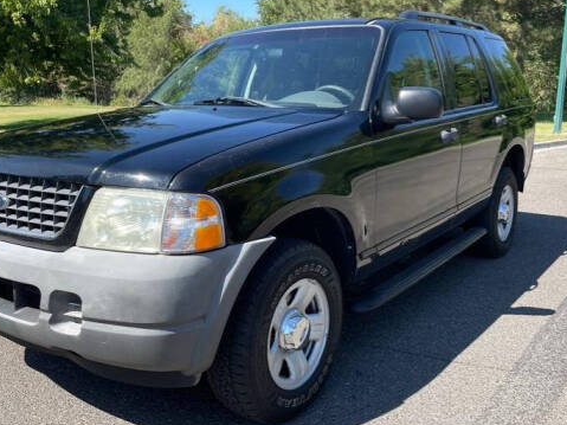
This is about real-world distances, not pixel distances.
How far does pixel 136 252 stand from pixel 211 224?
1.01 ft

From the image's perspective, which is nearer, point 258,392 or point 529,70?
point 258,392

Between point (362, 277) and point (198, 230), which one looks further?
point (362, 277)

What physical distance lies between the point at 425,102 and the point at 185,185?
1.56 meters

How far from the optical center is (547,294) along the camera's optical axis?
15.8ft

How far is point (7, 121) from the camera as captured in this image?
2690 centimetres

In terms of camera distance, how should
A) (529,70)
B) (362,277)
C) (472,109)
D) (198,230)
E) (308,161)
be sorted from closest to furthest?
(198,230) < (308,161) < (362,277) < (472,109) < (529,70)

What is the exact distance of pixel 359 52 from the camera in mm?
3694

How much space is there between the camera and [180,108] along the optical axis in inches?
145

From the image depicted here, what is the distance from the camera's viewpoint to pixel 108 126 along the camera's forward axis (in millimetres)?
3219

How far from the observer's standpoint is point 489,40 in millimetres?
5492

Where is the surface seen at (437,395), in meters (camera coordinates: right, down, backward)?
(0.79, 0.94, -3.20)

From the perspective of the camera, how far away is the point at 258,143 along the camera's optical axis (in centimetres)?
272

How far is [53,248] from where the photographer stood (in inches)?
97.1

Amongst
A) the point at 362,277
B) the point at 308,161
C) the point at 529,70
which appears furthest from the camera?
the point at 529,70

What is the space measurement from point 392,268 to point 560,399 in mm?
1481

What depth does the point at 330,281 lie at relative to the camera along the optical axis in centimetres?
304

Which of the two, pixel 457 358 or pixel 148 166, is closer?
pixel 148 166

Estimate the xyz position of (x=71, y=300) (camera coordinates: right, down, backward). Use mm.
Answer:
(-844, 349, -2412)

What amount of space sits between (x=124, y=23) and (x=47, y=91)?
32396 mm

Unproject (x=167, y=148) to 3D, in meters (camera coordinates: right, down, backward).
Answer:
(-0.50, -0.27, -2.62)

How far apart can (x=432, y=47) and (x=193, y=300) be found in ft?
9.31

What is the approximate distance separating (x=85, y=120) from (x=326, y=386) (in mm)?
2005
